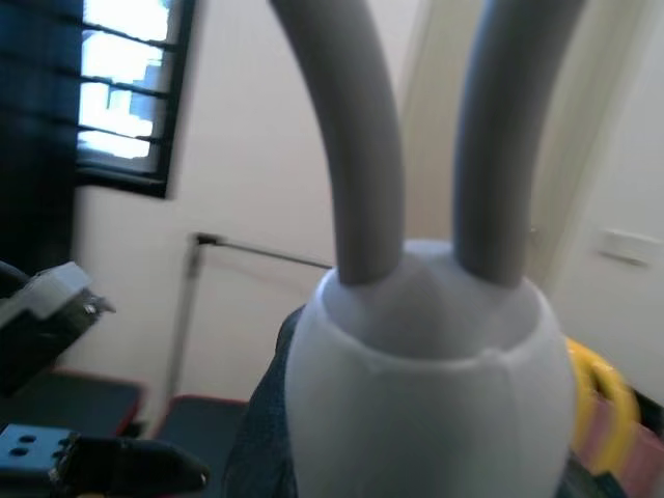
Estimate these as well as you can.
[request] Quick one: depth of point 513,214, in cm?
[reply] roughly 6.1 centimetres
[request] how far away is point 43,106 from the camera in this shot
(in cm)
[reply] roughly 84.1 centimetres
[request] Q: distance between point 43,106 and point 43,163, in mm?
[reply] roughly 114 millimetres
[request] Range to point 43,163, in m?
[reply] roughly 0.866 metres
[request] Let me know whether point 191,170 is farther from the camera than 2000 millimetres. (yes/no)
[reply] no
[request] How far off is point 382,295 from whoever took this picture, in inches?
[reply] roughly 2.5 inches
